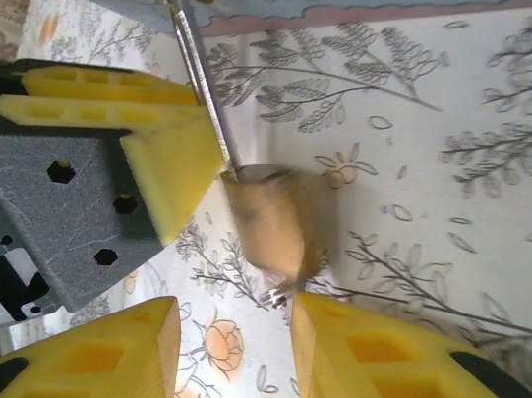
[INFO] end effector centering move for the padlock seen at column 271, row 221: Right by 0.9 centimetres / up by 1.7 centimetres.
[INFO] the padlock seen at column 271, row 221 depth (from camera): 9.9 centimetres.
